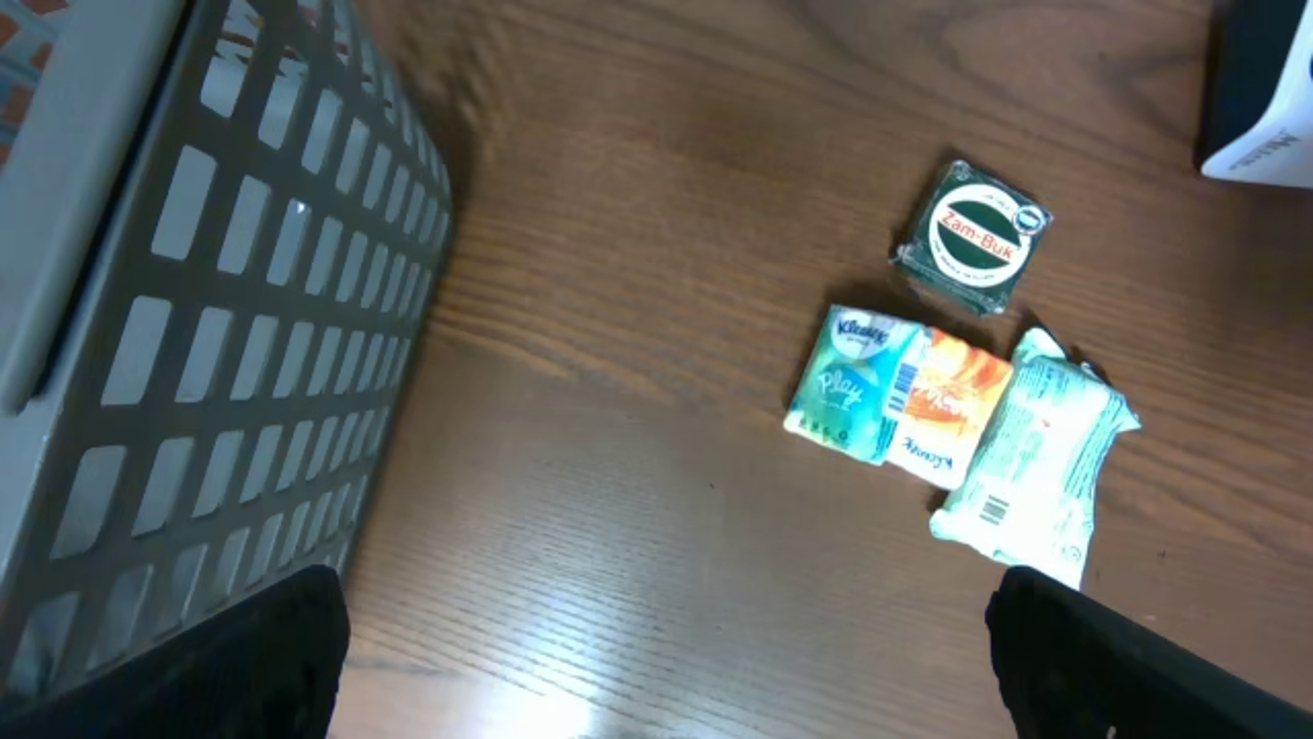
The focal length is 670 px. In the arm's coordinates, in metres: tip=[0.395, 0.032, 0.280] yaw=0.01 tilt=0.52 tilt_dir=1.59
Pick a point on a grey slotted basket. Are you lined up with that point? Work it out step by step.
Grey slotted basket: pixel (193, 440)
Where the gripper would land: (659, 462)
Offset right in the picture ~ -0.133 m
Offset up in the picture ~ 0.017 m
Picture right, in the arm's axes = (cos(yaw), sin(yaw)) = (cos(0.01), sin(0.01)) = (1.000, 0.010)
Picture up, in the arm's axes = (-sin(yaw), cos(yaw)) = (-0.010, 1.000)
Move = offset right * picture right + offset up * picture up = -0.133 * (1.000, 0.010) + 0.017 * (-0.010, 1.000) = (-0.133, 0.016) m
Goal = tip + move = (0.395, 0.032) + (-0.133, 0.016) = (0.262, 0.048) m
Distance to move = sqrt((-0.133)**2 + 0.016**2) = 0.134 m
Lined up (within 0.02 m)? 0.134 >= 0.02, so no
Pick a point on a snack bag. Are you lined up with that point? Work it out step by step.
Snack bag: pixel (965, 376)
Where the gripper would land: (659, 462)
Offset right in the picture ~ 0.160 m
Offset up in the picture ~ 0.048 m
Picture right, in the arm's axes = (cos(yaw), sin(yaw)) = (cos(0.01), sin(0.01)) = (1.000, 0.010)
Picture up, in the arm's axes = (-sin(yaw), cos(yaw)) = (-0.010, 1.000)
Move = offset right * picture right + offset up * picture up = 0.160 * (1.000, 0.010) + 0.048 * (-0.010, 1.000) = (0.160, 0.050) m
Goal = tip + move = (0.395, 0.032) + (0.160, 0.050) = (0.555, 0.082) m
Distance to move = sqrt(0.160**2 + 0.050**2) = 0.168 m
Lined up (within 0.02 m)? 0.168 >= 0.02, so no
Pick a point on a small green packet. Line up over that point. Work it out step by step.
Small green packet: pixel (981, 224)
Where the gripper would land: (659, 462)
Offset right in the picture ~ 0.172 m
Offset up in the picture ~ 0.131 m
Picture right, in the arm's axes = (cos(yaw), sin(yaw)) = (cos(0.01), sin(0.01)) = (1.000, 0.010)
Picture up, in the arm's axes = (-sin(yaw), cos(yaw)) = (-0.010, 1.000)
Move = offset right * picture right + offset up * picture up = 0.172 * (1.000, 0.010) + 0.131 * (-0.010, 1.000) = (0.171, 0.133) m
Goal = tip + move = (0.395, 0.032) + (0.171, 0.133) = (0.566, 0.165) m
Distance to move = sqrt(0.171**2 + 0.133**2) = 0.217 m
Lined up already (within 0.02 m)? 0.217 >= 0.02, so no
